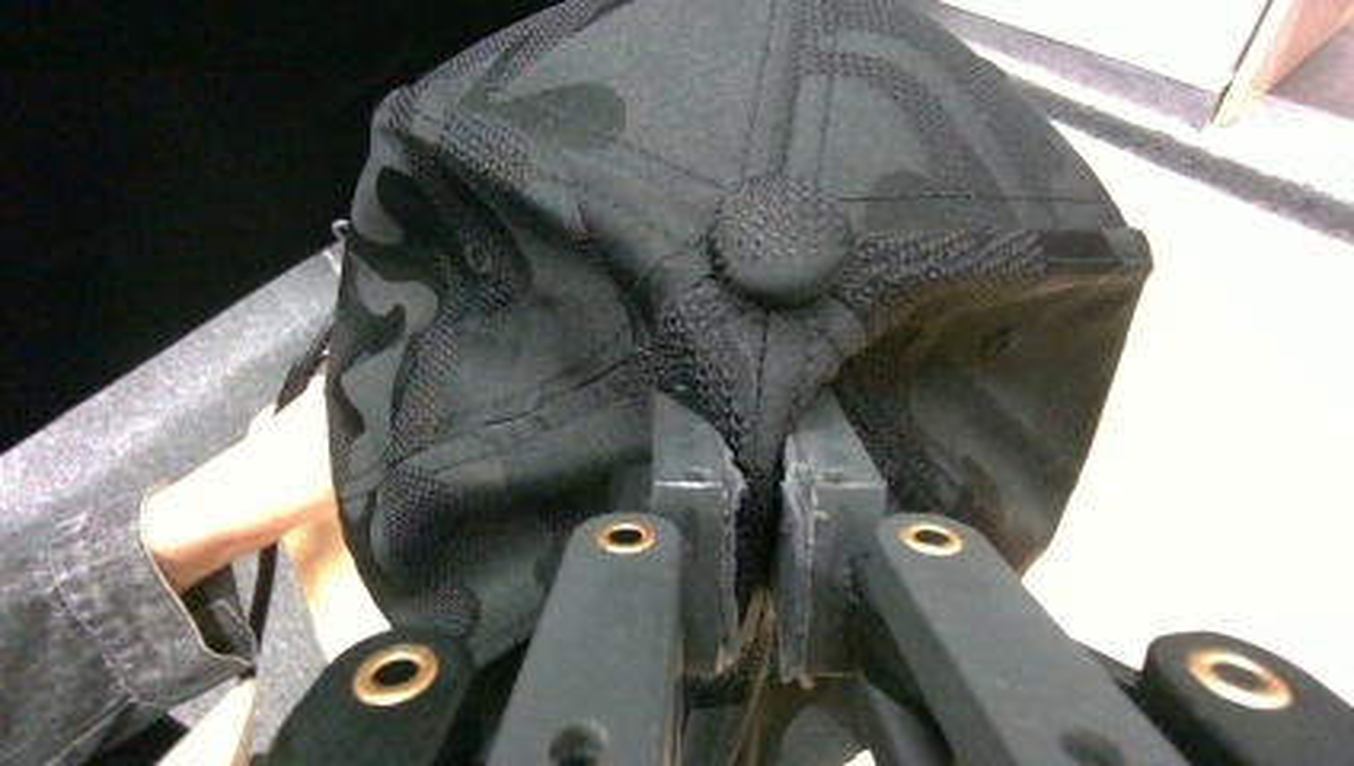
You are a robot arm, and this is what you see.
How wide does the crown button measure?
1.9 cm.
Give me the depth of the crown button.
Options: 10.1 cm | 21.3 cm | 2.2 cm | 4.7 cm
10.1 cm
